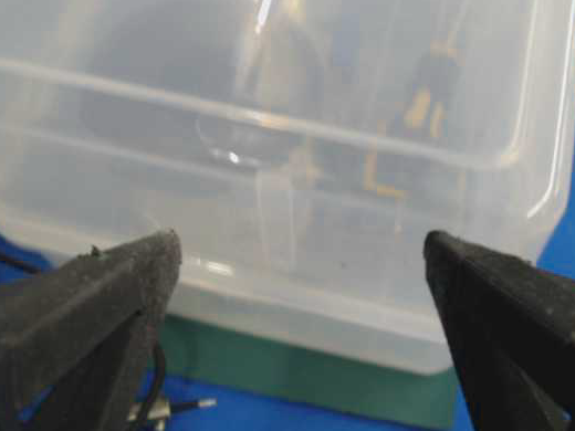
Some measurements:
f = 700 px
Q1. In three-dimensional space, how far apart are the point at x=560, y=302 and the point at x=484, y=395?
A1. 29 millimetres

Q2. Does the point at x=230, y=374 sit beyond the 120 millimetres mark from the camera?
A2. Yes

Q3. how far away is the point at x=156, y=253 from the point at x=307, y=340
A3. 143 millimetres

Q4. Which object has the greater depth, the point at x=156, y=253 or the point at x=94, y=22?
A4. The point at x=94, y=22

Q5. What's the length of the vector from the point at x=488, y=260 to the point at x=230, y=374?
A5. 172 millimetres

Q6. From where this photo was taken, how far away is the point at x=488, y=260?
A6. 135 millimetres

